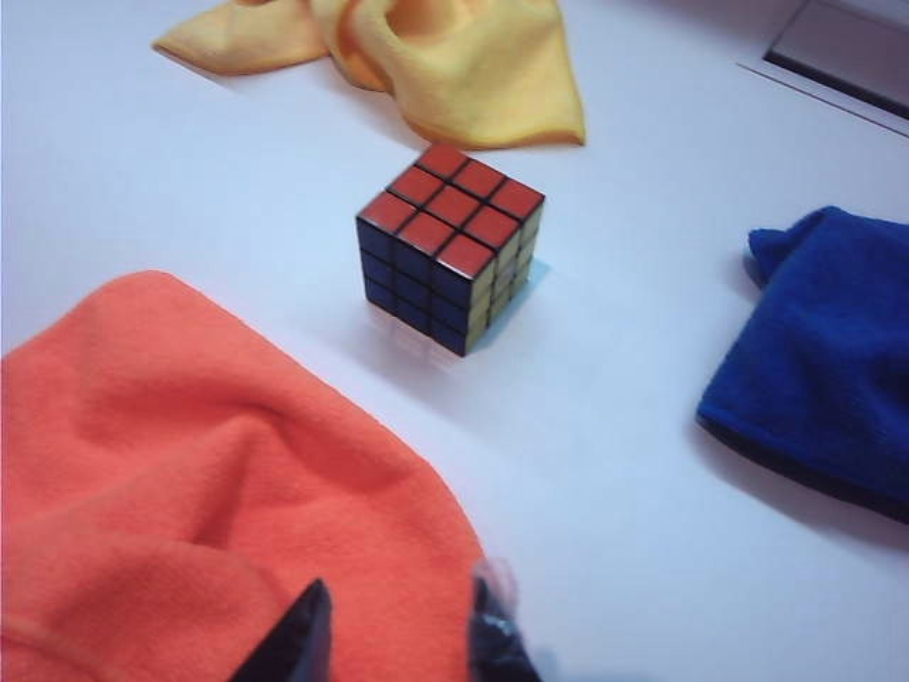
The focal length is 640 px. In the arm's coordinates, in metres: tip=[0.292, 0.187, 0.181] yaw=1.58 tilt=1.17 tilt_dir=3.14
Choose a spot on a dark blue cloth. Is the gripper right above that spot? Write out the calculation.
Dark blue cloth: pixel (806, 397)
Going straight down, the gripper lands: below the picture
Error right in the picture ≈ 0.142 m
Error up in the picture ≈ 0.104 m
Picture right, in the arm's axes = (cos(yaw), sin(yaw)) = (cos(1.58), sin(1.58)) = (-0.009, 1.000)
Picture up, in the arm's axes = (-sin(yaw), cos(yaw)) = (-1.000, -0.009)
Move = error right × picture right + error up × picture up = 0.142 × (-0.009, 1.000) + 0.104 × (-1.000, -0.009) = (-0.105, 0.141) m
Goal = tip + move = (0.292, 0.187) + (-0.105, 0.141) = (0.187, 0.328) m
Length of the move = √((-0.105)² + 0.141²) = 0.176 m
Lined up (within 0.02 m)? 0.176 ≥ 0.02, so no
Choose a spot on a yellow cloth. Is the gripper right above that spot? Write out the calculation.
Yellow cloth: pixel (477, 77)
Going straight down, the gripper lands: below the picture
Error right in the picture ≈ 0.015 m
Error up in the picture ≈ 0.308 m
Picture right, in the arm's axes = (cos(yaw), sin(yaw)) = (cos(1.58), sin(1.58)) = (-0.009, 1.000)
Picture up, in the arm's axes = (-sin(yaw), cos(yaw)) = (-1.000, -0.009)
Move = error right × picture right + error up × picture up = 0.015 × (-0.009, 1.000) + 0.308 × (-1.000, -0.009) = (-0.308, 0.012) m
Goal = tip + move = (0.292, 0.187) + (-0.308, 0.012) = (-0.016, 0.199) m
Length of the move = √((-0.308)² + 0.012²) = 0.308 m
Lined up (within 0.02 m)? 0.308 ≥ 0.02, so no
